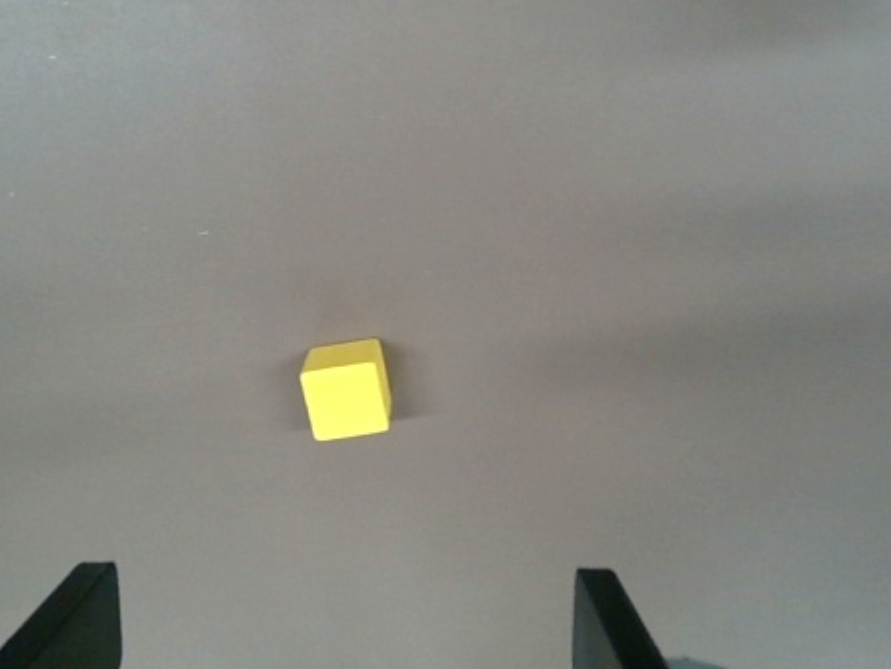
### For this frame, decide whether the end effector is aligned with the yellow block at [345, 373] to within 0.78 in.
No.

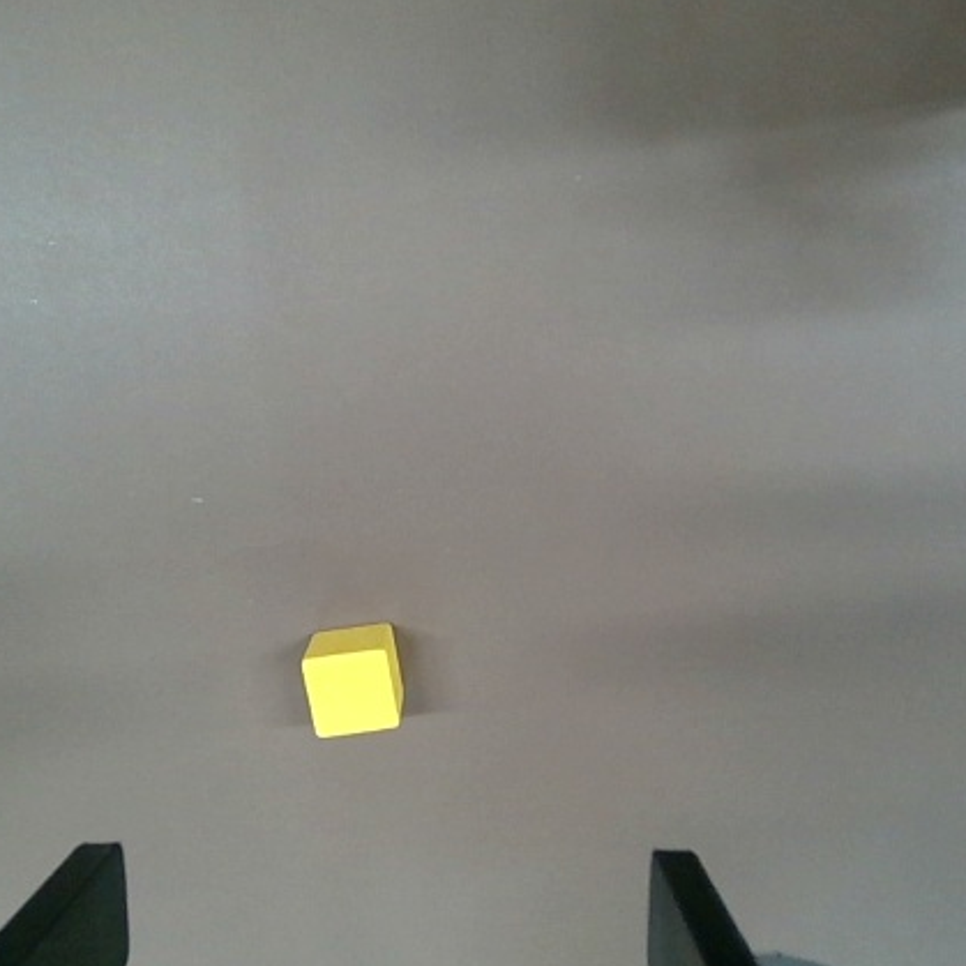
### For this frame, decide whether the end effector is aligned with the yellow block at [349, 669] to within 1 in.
No.

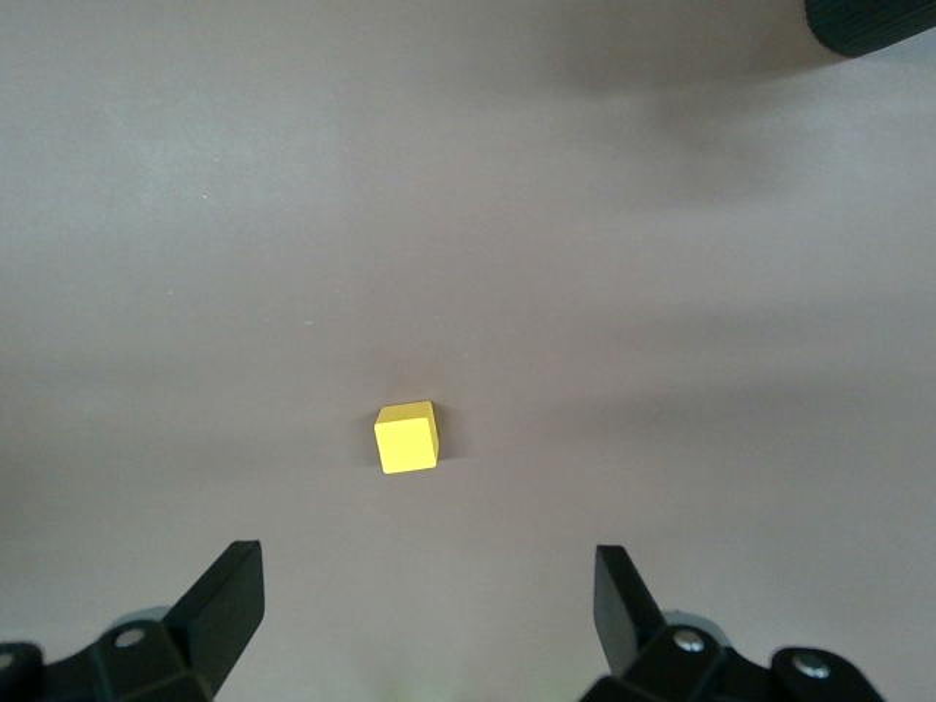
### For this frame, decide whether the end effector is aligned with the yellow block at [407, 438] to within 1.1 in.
No.

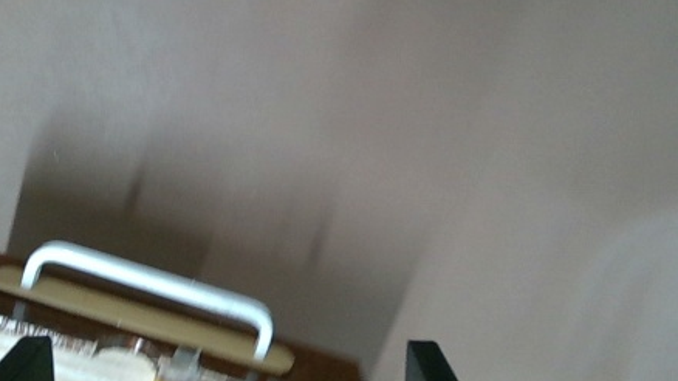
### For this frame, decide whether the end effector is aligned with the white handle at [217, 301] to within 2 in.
No.

